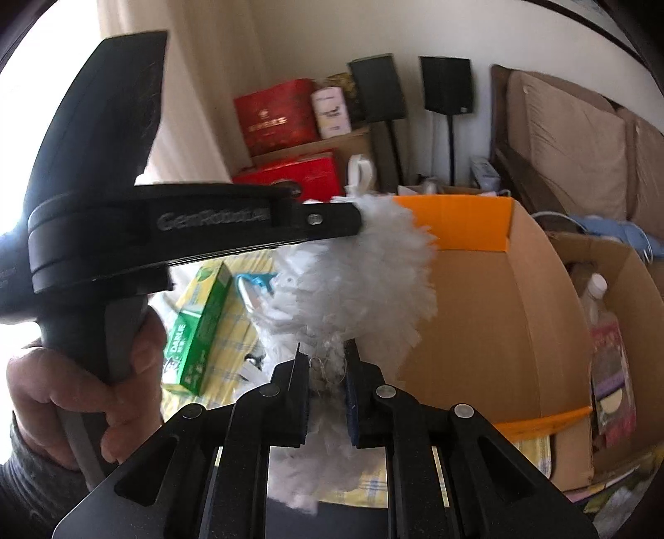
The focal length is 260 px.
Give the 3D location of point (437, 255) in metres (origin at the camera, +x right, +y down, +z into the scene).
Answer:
(0.171, -0.031, 0.365)

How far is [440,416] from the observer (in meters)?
0.067

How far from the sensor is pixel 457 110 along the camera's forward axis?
66.1 centimetres

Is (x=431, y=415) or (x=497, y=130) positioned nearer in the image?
(x=431, y=415)

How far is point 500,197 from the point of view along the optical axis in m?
0.285

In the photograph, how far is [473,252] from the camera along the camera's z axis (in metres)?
0.349

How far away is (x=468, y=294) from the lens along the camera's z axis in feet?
0.986

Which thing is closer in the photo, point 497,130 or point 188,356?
point 188,356

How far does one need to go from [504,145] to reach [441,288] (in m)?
0.860

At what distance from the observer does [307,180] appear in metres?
0.687

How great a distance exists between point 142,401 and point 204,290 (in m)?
0.328

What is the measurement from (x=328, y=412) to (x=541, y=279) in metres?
0.294

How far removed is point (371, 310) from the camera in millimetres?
125

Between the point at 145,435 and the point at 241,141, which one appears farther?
the point at 241,141

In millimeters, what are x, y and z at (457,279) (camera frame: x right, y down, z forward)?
(185, 5, 323)

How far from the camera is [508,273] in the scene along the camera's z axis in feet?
0.990

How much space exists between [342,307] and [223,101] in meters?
0.781
